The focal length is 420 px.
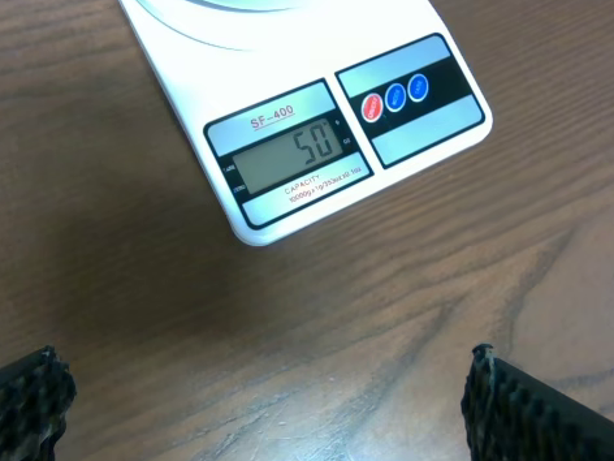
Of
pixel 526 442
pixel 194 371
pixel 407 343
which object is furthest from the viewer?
pixel 407 343

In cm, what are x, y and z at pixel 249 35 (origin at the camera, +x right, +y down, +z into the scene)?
(-2.8, -9.4, 20.3)

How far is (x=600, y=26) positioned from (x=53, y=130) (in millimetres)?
333

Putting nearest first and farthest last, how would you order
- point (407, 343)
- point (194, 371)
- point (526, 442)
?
point (526, 442)
point (194, 371)
point (407, 343)

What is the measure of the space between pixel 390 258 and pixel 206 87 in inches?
4.83

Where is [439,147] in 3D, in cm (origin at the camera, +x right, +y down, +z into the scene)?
(6.7, -4.2, 22.2)

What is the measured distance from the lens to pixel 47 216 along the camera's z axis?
0.189 meters

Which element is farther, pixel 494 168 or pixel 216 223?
pixel 494 168

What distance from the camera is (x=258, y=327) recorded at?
0.640 feet

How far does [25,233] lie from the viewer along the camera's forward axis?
0.186 m

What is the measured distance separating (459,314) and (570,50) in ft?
0.611

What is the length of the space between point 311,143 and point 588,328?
16.9 cm

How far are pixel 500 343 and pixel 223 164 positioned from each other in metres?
0.160

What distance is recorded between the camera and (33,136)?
198 mm

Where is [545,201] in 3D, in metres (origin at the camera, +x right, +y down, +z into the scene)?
(0.130, -0.016, 0.241)

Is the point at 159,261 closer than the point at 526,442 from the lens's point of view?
No

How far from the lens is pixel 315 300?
8.00 inches

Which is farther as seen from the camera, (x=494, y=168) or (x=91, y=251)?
(x=494, y=168)

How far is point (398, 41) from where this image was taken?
0.742 ft

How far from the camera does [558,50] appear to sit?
272 millimetres

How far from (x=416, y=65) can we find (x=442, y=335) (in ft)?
0.453

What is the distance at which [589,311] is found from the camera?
228mm

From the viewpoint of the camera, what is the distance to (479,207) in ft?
0.762
